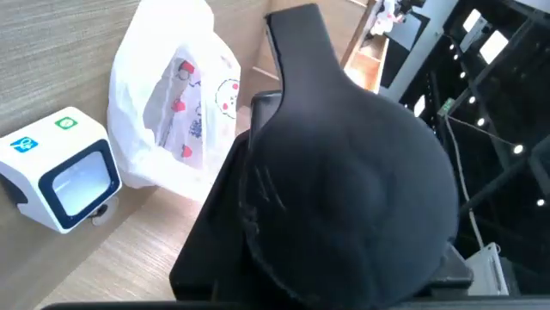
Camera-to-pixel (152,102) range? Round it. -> Pixel (152,102) lies at roughly 48 cm from the camera.
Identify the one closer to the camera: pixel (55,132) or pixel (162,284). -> Checking pixel (55,132) against pixel (162,284), the one with less depth is pixel (55,132).
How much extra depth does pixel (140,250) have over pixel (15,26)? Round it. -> With pixel (15,26) set to zero depth, pixel (140,250) sits at 28 cm.
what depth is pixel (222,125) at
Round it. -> Pixel (222,125) lies at roughly 51 cm from the camera.
